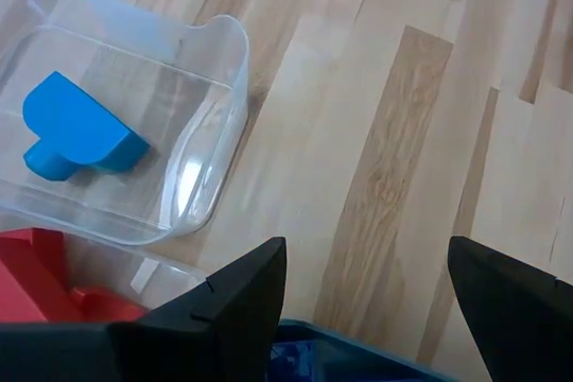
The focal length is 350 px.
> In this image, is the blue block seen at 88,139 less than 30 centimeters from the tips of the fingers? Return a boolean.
True
